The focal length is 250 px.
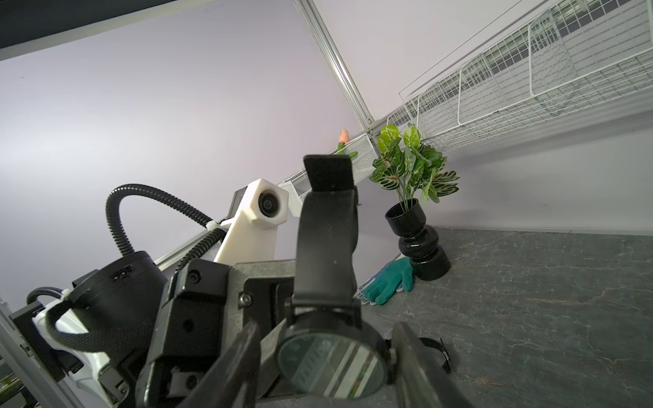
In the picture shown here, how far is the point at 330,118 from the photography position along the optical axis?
2.769 feet

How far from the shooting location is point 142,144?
2.041ft

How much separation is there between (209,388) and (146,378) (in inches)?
2.89

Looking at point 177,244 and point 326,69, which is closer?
point 177,244

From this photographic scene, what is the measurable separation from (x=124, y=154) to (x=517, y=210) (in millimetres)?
973

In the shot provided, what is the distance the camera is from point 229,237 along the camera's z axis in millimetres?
163

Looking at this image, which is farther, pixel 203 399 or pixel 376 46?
pixel 376 46

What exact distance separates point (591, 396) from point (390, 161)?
0.419 meters

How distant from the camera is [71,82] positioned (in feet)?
1.892

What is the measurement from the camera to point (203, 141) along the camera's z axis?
67.7 centimetres

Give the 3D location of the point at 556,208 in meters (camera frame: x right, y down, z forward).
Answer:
(0.488, 0.009, 0.529)

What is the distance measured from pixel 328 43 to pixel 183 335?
0.925 meters

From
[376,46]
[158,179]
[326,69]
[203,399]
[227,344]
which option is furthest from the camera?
[326,69]

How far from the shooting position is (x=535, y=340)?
380 millimetres

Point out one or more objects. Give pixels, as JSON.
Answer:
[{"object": "round watch case", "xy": [332, 361]}]

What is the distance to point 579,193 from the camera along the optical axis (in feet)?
1.590

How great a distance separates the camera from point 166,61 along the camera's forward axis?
0.658 metres

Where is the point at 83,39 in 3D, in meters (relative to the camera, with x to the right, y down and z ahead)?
(-0.603, -0.380, 0.591)
